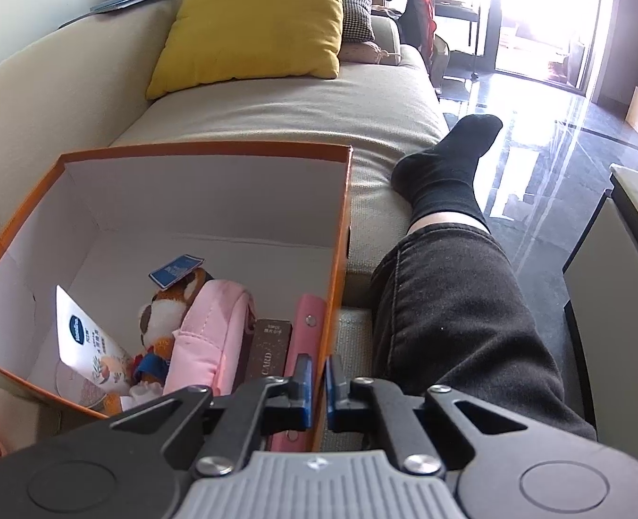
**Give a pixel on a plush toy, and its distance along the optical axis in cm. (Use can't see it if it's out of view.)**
column 165, row 315, 20.5cm

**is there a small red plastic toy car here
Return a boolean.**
false

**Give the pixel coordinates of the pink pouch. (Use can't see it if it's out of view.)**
column 213, row 339

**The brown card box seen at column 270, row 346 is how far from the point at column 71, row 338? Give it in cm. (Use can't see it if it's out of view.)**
12.1

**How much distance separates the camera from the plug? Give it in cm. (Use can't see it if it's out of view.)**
can't see it

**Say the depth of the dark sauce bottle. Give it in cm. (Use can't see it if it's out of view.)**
can't see it

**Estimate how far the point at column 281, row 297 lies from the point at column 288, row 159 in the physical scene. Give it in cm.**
10.6

